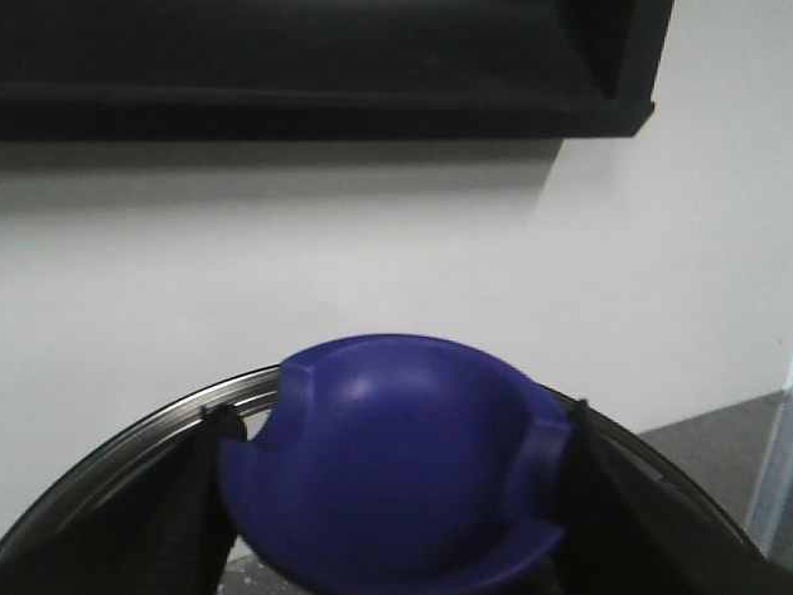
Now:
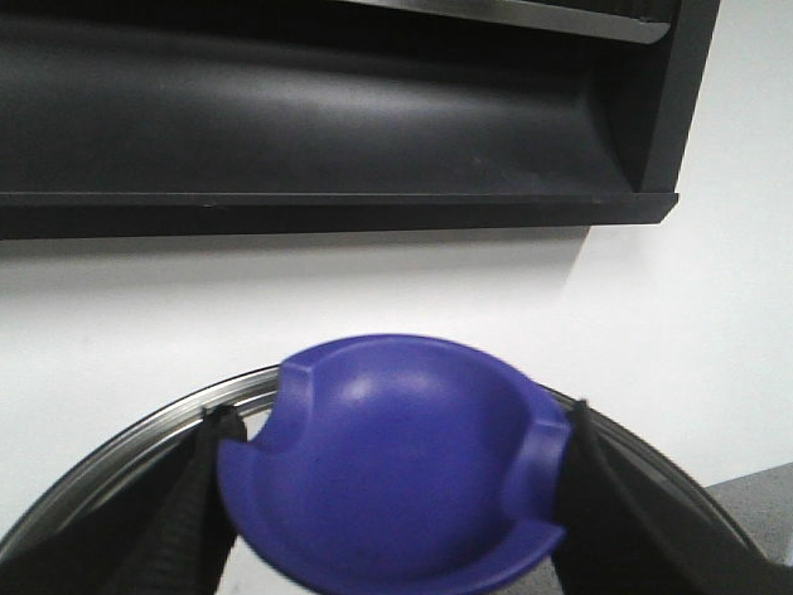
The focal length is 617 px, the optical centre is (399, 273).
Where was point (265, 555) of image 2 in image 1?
on the gripper
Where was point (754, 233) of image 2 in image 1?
[734, 155]
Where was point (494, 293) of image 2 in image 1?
[457, 216]
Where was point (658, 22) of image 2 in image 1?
out of view
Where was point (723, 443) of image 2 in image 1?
[695, 376]
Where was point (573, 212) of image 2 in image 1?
[544, 121]
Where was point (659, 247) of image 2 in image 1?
[635, 169]
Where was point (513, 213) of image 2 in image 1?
[474, 118]
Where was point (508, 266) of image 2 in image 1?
[472, 187]
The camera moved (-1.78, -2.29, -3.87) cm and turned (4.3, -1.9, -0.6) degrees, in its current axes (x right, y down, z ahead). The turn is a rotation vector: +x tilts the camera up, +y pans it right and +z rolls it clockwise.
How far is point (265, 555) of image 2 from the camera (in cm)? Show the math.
In image 1: it moves with the camera, so can't triangulate
Estimated depth ≈ 8.1 cm
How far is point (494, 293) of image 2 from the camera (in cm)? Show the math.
In image 1: (457, 216)
Lens distortion: small
Corrected for the turn = (457, 216) rotated by (-4.3, 1.9, 0.6) degrees = (478, 263)
Shift in y = 263 - 293 = -30 px
Pixels from centre = 263 - 273 = -10 px
Depth = (focal length * move down - pixels from centre * move ahead) / shift = (617 * (-2.29) - (-10) * (-3.87)) / (-30) = (-1412.93 - 38.7) / (-30) = -1451.63 / (-30) = 48.4 cm
